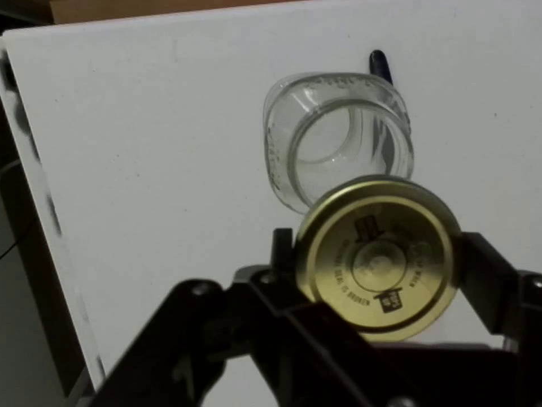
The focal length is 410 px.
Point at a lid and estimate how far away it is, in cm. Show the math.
Location: (378, 229)
Endpoints: (314, 205), (450, 302)
Size in the image = sqrt((450 - 314)**2 + (302 - 205)**2) = 167 px
Physical size ~ 6.4 cm
Distance from the camera = focal length * physical size / size in the image = 410 * 6.4 / 167 = 15.7 cm
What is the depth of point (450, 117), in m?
0.368
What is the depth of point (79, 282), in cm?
38.9
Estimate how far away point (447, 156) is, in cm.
37.9
